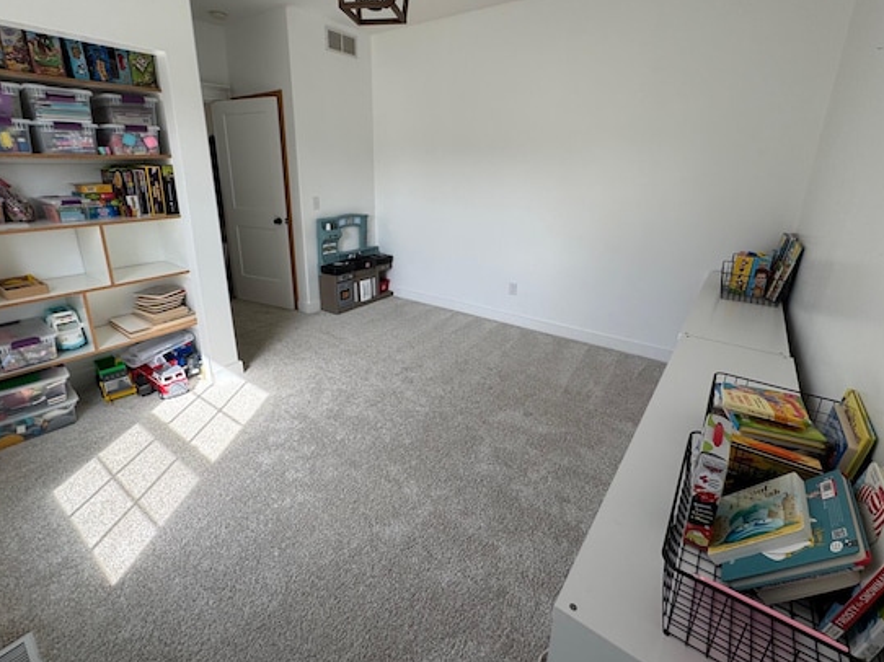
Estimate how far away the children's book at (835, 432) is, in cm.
90.8
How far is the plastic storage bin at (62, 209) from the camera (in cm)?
222.9
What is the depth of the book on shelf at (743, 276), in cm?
246.7
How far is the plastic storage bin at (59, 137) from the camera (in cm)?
214.1
